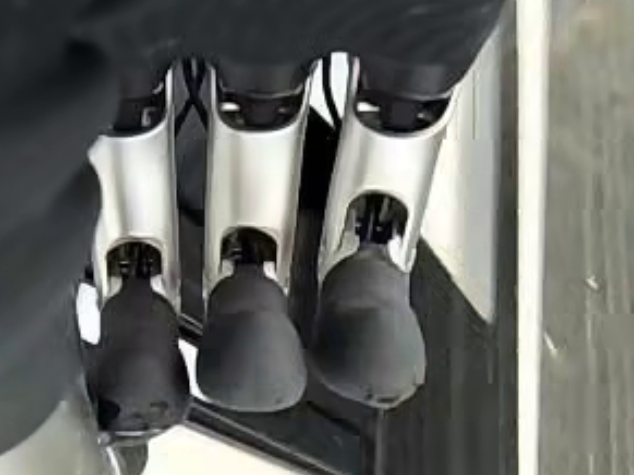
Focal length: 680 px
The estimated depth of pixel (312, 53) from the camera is 8.4 cm.
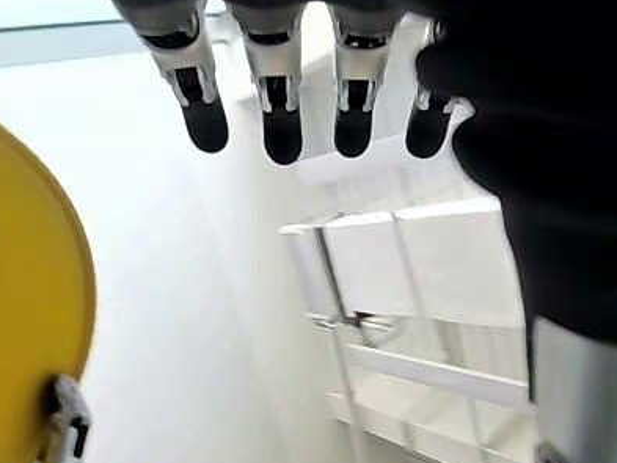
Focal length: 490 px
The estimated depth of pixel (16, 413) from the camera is 26.7 cm.
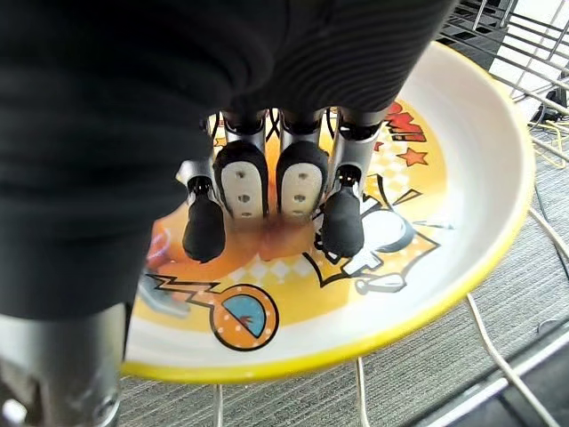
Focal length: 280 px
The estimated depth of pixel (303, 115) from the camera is 10.4 cm.
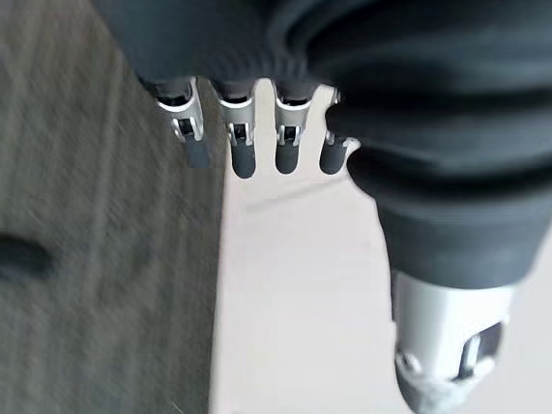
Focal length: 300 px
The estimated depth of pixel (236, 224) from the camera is 68.2 cm.
